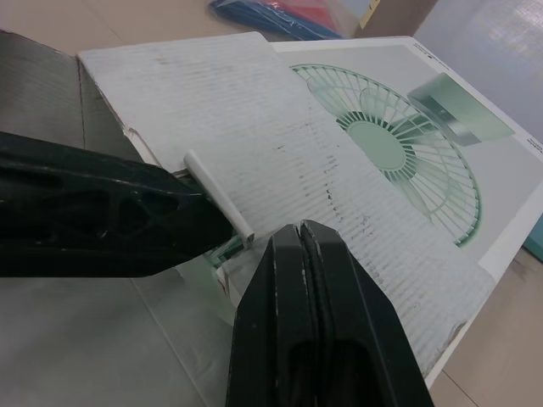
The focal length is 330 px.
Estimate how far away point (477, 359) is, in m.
0.20
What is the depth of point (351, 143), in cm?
13.4
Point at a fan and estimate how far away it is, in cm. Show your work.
Location: (405, 144)
Endpoints: (337, 68), (478, 224)
Apparent size = √((478 − 337)² + (224 − 68)²) = 210 px
Actual size ≈ 9.8 cm
Distance = focal length × actual size ÷ apparent size = 330 × 9.8 ÷ 210 = 15.4 cm
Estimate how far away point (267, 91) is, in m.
0.13
